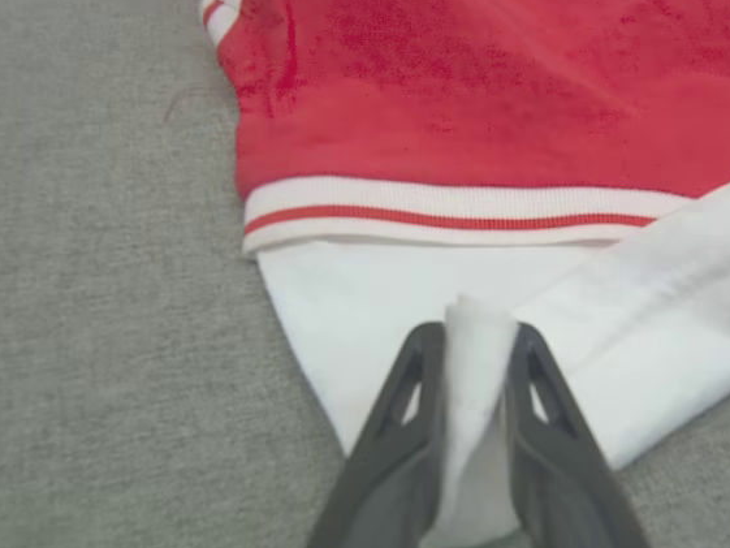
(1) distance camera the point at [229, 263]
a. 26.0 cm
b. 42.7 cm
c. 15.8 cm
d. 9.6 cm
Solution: c.
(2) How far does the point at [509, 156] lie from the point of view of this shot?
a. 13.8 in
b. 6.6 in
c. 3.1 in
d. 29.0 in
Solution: b.
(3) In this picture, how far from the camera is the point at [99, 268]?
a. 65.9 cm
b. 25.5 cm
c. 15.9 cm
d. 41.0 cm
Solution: c.
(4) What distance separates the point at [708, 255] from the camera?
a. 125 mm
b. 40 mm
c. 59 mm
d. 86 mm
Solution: a.
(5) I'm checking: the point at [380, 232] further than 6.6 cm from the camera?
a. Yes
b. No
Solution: a.
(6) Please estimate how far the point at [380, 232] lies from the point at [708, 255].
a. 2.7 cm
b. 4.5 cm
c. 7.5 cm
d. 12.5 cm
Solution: c.
